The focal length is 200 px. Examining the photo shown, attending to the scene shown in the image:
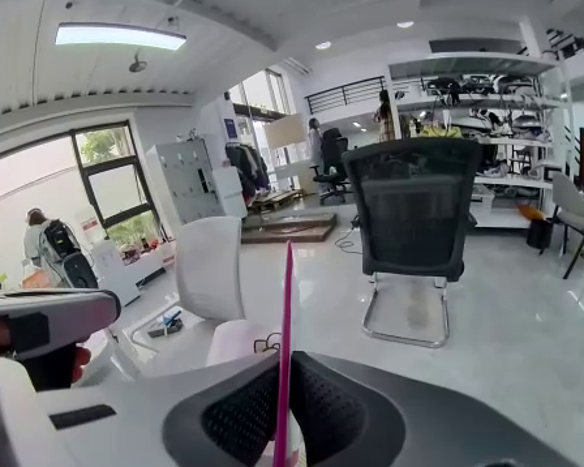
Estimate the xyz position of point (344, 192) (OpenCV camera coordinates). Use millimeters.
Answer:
(887, -704, 3270)

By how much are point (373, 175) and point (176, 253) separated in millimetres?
873

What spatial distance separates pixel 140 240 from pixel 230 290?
10.482ft

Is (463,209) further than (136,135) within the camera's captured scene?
No

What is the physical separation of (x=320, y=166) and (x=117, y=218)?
3.436 meters

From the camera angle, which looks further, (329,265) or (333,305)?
(329,265)

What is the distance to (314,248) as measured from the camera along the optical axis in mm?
2389

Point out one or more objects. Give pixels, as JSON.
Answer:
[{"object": "thin pink strip", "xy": [284, 350]}]

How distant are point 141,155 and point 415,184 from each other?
369.8 centimetres

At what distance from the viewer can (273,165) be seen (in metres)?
5.308

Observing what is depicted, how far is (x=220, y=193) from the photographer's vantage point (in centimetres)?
338.0

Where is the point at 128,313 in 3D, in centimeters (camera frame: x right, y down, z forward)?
(-198.0, 90.9, 184.1)

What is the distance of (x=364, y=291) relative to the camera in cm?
139.7

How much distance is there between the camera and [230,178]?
11.561 feet

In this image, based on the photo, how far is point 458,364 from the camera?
0.648m

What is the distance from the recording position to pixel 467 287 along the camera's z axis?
1100mm

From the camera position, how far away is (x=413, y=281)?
52.89 inches

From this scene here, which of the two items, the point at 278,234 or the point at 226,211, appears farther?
the point at 226,211
